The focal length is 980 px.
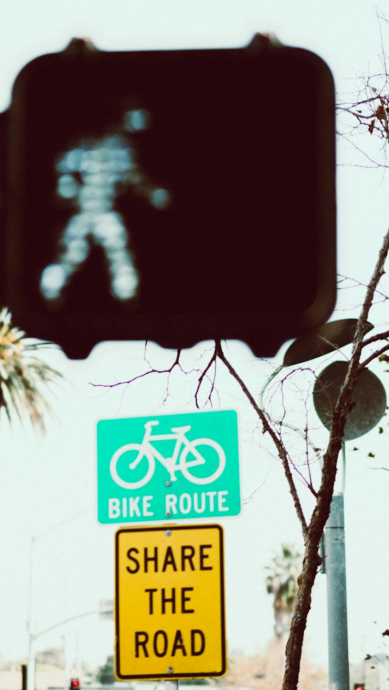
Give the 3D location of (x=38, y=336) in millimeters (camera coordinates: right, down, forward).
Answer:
(-267, -14, 1673)

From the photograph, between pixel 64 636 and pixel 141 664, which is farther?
pixel 64 636

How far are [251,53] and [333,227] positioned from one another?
1.13 feet

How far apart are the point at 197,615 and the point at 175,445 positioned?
0.84 metres

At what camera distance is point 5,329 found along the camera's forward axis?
1.57 metres

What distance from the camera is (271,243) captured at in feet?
5.46

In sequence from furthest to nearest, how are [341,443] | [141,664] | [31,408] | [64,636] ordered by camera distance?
[64,636] → [341,443] → [141,664] → [31,408]

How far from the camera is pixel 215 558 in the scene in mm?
4598

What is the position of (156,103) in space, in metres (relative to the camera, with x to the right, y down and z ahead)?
(-0.07, -0.42, 1.71)

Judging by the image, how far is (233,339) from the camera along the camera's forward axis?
5.67ft

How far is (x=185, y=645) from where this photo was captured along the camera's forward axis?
4.54 m

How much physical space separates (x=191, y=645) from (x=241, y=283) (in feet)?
10.6

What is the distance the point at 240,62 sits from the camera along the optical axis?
1706mm

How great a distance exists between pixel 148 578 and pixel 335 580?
4089mm

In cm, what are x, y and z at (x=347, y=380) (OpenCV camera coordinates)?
(137, 32, 883)

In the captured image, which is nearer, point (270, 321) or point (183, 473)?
point (270, 321)

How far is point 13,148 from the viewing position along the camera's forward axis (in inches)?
63.9

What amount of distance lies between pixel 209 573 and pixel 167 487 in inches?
18.8

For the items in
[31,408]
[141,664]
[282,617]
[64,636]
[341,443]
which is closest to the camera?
[31,408]

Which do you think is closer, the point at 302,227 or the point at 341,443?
the point at 302,227

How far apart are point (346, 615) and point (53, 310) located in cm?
722

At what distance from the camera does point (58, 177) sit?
167 cm

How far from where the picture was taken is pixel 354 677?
6899cm
